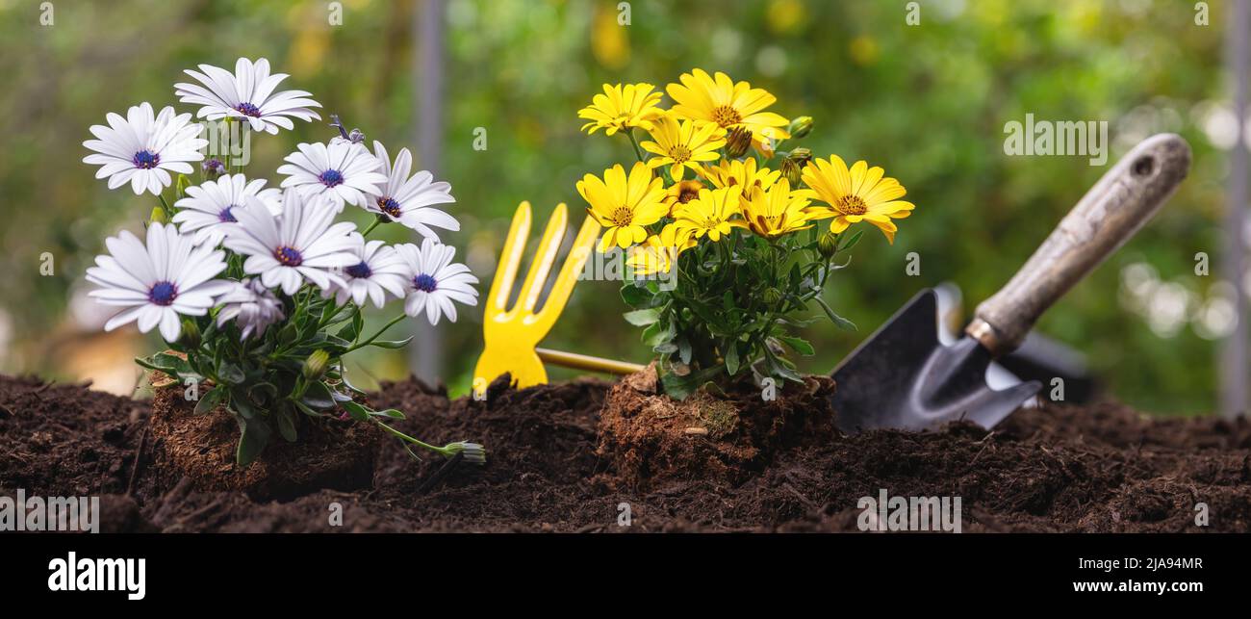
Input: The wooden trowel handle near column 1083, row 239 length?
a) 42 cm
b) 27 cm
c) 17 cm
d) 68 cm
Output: c
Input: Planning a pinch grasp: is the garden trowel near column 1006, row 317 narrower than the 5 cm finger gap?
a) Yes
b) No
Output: b
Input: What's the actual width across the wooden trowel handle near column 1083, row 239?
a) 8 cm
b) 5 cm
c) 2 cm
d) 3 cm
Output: d
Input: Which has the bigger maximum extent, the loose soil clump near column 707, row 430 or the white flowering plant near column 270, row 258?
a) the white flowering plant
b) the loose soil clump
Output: a
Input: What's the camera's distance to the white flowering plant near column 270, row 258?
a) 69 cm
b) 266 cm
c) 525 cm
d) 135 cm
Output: a
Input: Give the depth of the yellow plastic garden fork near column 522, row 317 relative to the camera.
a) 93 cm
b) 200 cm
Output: a
